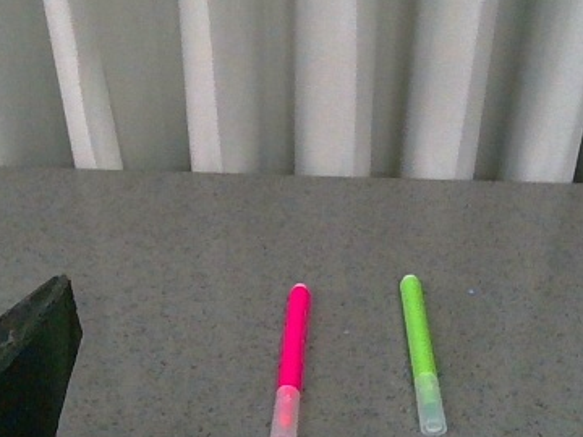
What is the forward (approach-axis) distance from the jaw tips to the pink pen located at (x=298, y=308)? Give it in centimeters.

approximately 27.1 cm

